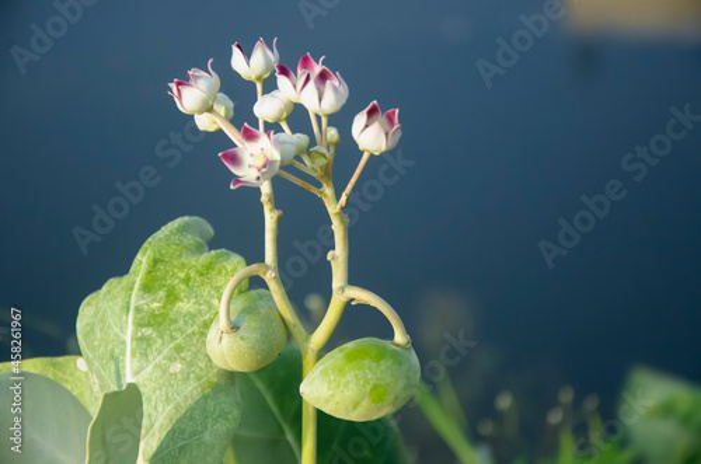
1. So how far away from us is the green seed pod near column 363, row 380 in this picture?
(A) 0.49 m (B) 0.30 m
A
2. Say the depth of the green stem near column 274, row 268.
(A) 0.52 m (B) 0.80 m
A
3. How far apart, point to point, are the flower cluster near column 276, row 110 and the green stem near column 274, row 268?
(A) 0.08 m (B) 0.02 m (C) 0.04 m
A
4. what depth is the flower cluster near column 276, row 110 at
(A) 0.35 m (B) 0.53 m
B
5. Find the distance between point column 262, row 146 and the camera.
(A) 0.50 m (B) 1.97 m (C) 3.89 m (D) 1.00 m
A
